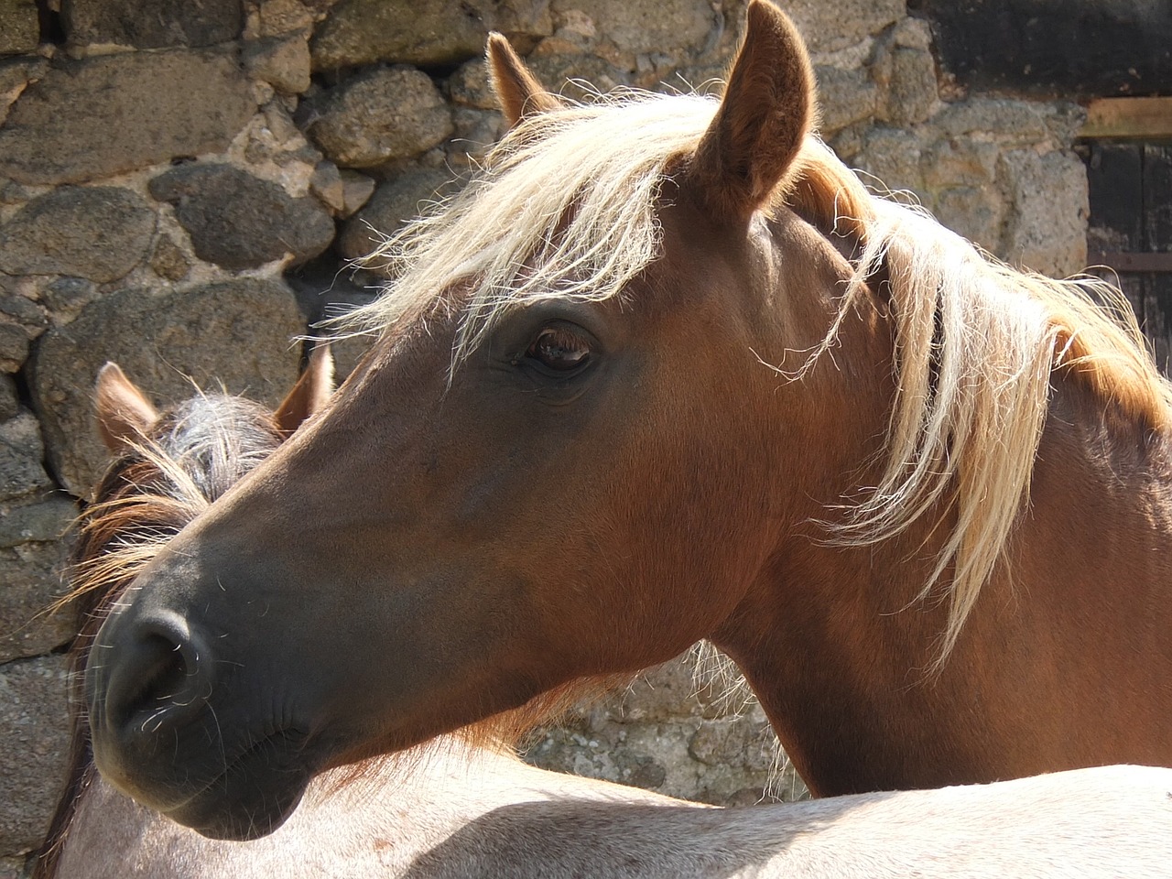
Input: If I'm looking through this camera, how far away is the grey stone block located at column 162, row 358 (feet)?
Output: Around 5.6 feet
Input: Say the depth of the point at column 578, row 70. Answer in feet.
Output: Around 6.1 feet
Input: Which is at a greater distance from the camera, the point at column 975, row 390 or the point at column 1131, row 103?
Output: The point at column 1131, row 103
Input: Does the point at column 1165, row 530 sit beyond the 3 feet mark from the camera? Answer yes or no.
Output: Yes
Input: dist the grey stone block located at column 162, row 358 to the point at column 975, row 390 (feet)?
Output: Around 3.1 feet
